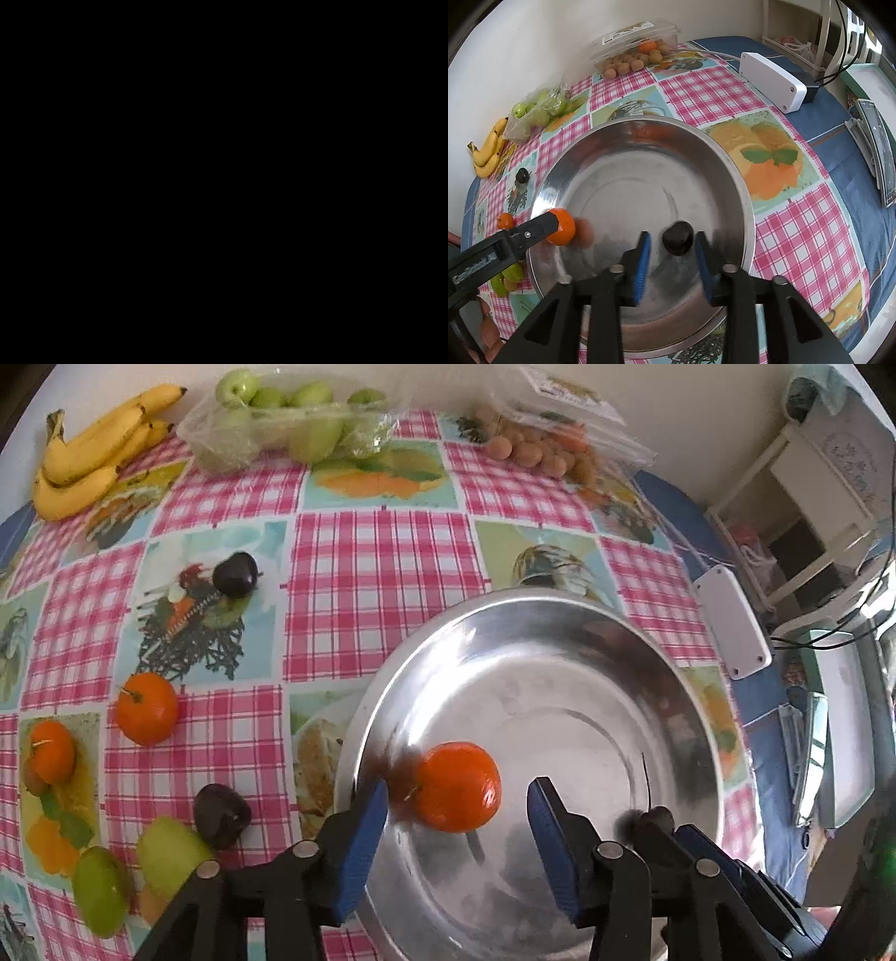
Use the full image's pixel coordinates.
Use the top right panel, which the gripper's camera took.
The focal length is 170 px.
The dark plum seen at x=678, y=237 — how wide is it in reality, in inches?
About 1.0 inches.
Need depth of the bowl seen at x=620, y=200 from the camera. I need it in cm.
About 17.5 centimetres.
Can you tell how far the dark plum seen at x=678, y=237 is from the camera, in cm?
About 12.6 centimetres.
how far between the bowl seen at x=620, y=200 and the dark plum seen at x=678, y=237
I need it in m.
About 0.080 metres.
